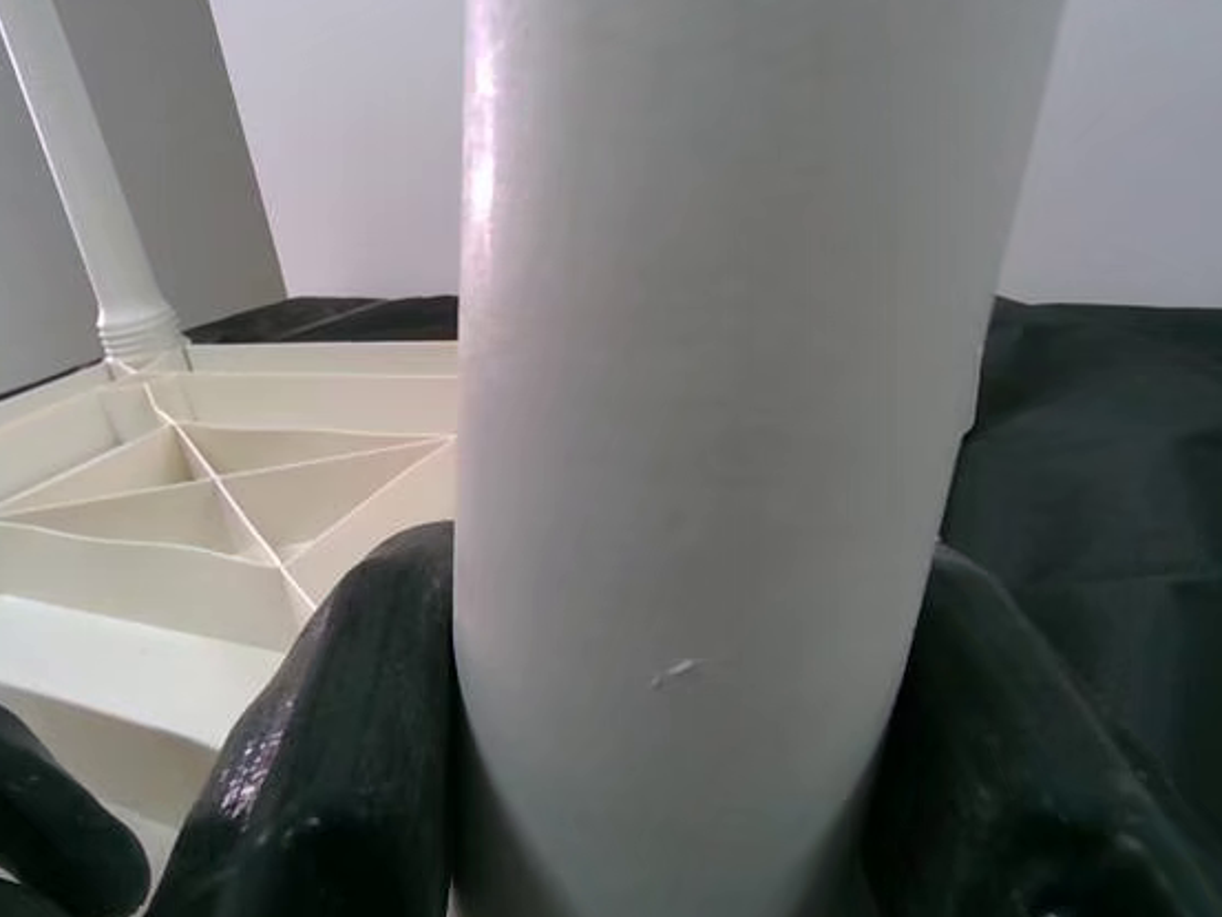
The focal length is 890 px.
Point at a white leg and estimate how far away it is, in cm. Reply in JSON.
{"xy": [743, 162], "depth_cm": 5.1}
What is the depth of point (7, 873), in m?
0.17
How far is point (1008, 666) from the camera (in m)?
0.06
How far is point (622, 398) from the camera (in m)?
0.05
